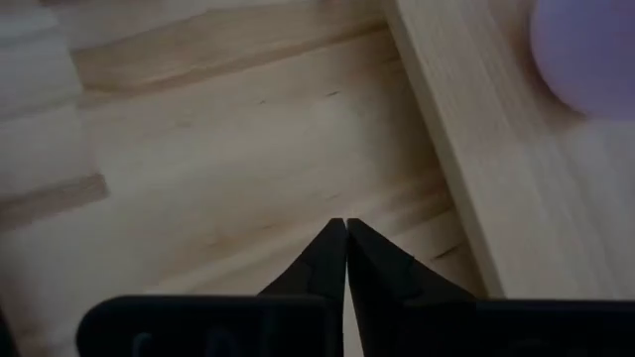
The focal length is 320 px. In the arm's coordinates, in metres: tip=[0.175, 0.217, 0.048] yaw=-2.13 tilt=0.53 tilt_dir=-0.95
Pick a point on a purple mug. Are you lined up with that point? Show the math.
Purple mug: at (590, 50)
Where the gripper would land: (314, 233)
Gap right in the picture ≈ 0.094 m
Gap up in the picture ≈ 0.071 m
Picture right, in the arm's axes = (cos(yaw), sin(yaw)) = (cos(-2.13), sin(-2.13)) = (-0.531, -0.848)
Picture up, in the arm's axes = (-sin(yaw), cos(yaw)) = (0.848, -0.531)
Move = gap right × picture right + gap up × picture up = 0.094 × (-0.531, -0.848) + 0.071 × (0.848, -0.531) = (0.010, -0.117) m
Goal = tip + move = (0.175, 0.217) + (0.010, -0.117) = (0.185, 0.100) m
Distance to move = √(0.010² + (-0.117)²) = 0.117 m
Lined up (within 0.02 m)? 0.117 ≥ 0.02, so no
